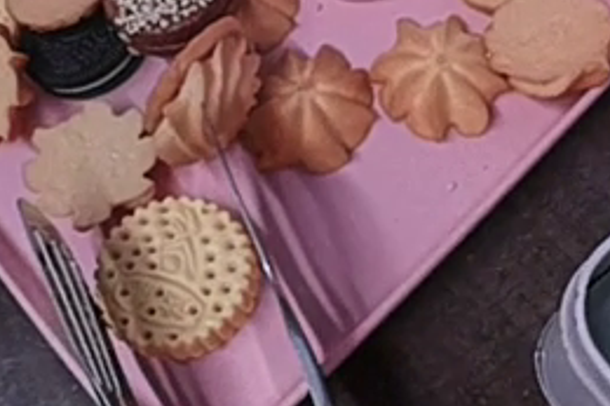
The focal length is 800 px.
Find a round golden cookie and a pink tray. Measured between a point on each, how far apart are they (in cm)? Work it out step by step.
Round golden cookie: at (179, 266), depth ≈ 22.0 cm
Pink tray: at (355, 235), depth ≈ 22.8 cm
Difference in the image plane ≈ 5.0 cm
Depth difference = 22.8 - 22.0 = 0.8 cm
Total distance = √(difference in the image plane² + depth difference²) = √(5.0² + 0.8²) = 5.1 cm
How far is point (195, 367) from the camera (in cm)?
21.8
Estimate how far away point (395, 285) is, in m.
0.220
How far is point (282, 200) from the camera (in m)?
0.235
